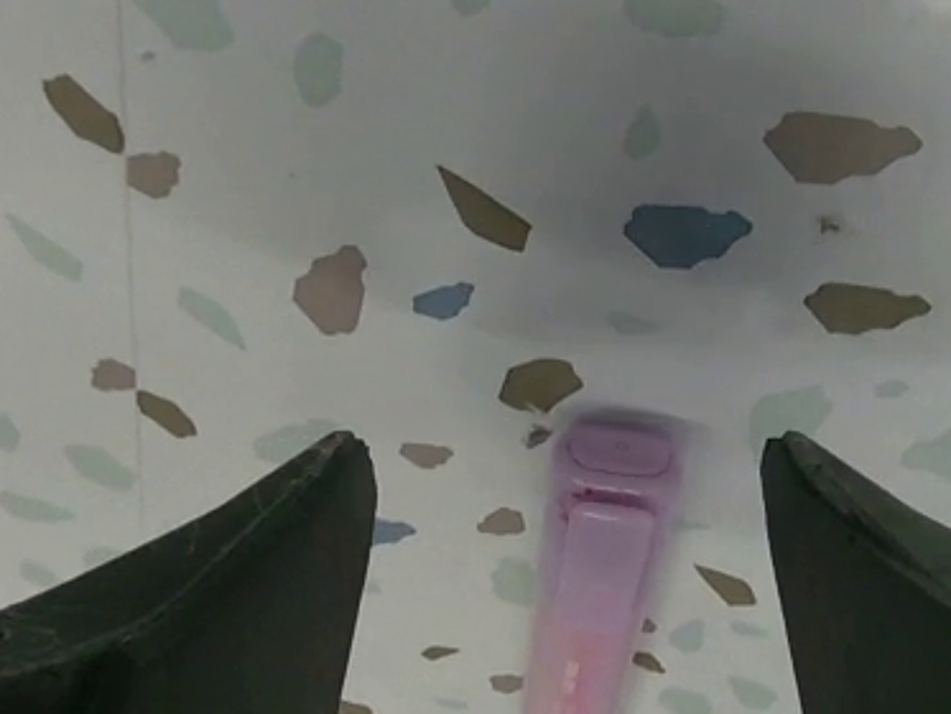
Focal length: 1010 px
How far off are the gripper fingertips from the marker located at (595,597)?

Approximately 5.3 centimetres.

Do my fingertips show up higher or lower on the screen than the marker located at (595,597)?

Higher.

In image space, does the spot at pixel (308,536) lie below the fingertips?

Yes.

